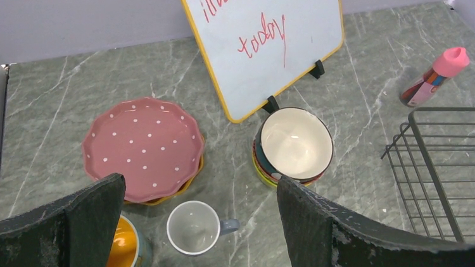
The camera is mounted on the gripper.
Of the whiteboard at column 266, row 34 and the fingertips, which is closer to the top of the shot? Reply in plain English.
The whiteboard at column 266, row 34 is nearer the top of the shot than the fingertips.
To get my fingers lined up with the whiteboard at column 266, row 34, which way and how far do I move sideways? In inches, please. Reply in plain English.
The off-center distance of the whiteboard at column 266, row 34 from the gripper centerline is 4.0 inches right.
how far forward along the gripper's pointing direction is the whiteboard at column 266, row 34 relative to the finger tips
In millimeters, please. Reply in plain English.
The approach depth from the fingertips to the whiteboard at column 266, row 34 is about 379 millimeters.
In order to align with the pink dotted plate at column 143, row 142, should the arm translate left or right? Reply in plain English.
The lateral correction needed for the pink dotted plate at column 143, row 142 is to the left.
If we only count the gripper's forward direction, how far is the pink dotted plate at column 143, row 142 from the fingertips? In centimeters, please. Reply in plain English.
Along where the gripper points, the separation between its tips and the pink dotted plate at column 143, row 142 is 22.1 centimeters.
